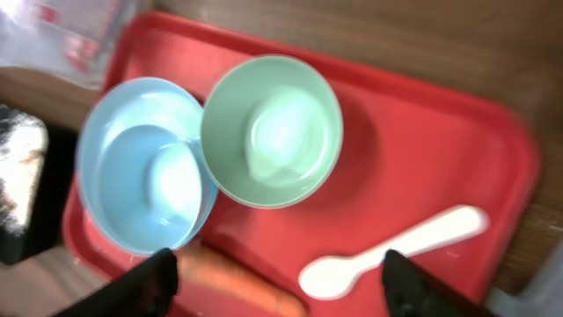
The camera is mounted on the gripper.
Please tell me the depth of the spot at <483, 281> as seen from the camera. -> 21.2 centimeters
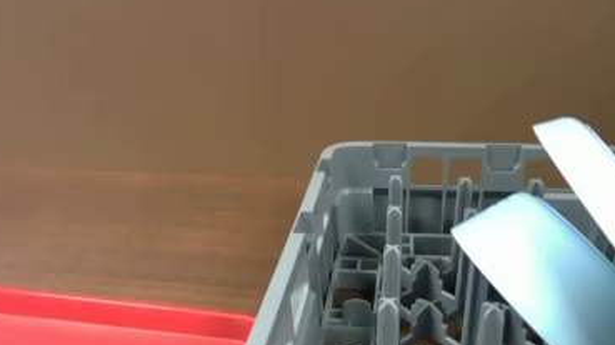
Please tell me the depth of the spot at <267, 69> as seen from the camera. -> 60.6 centimeters
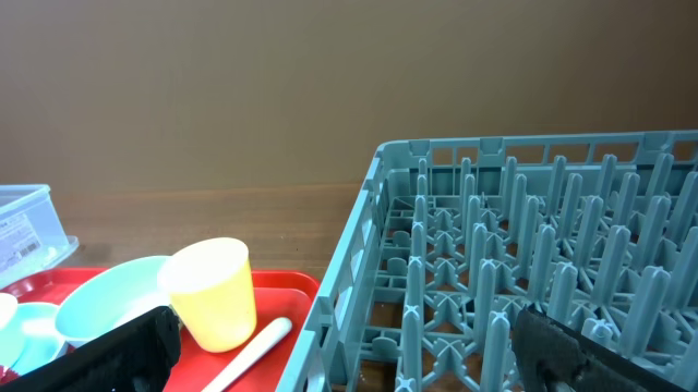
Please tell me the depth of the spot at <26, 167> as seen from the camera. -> 72.4 centimeters
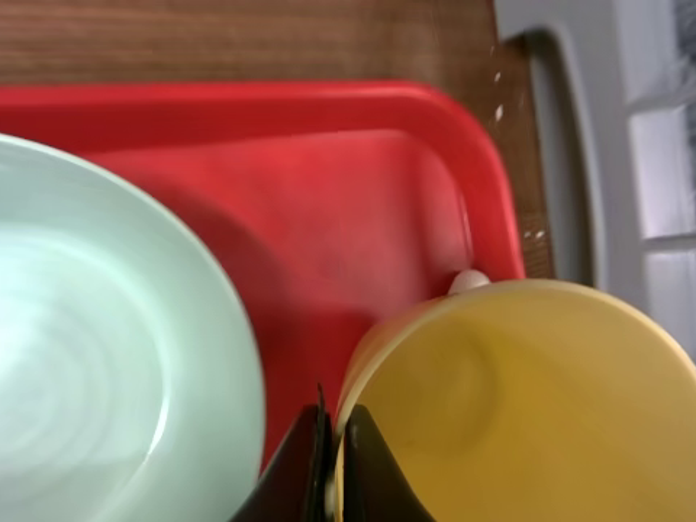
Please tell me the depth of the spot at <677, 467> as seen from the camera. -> 9.9 centimeters
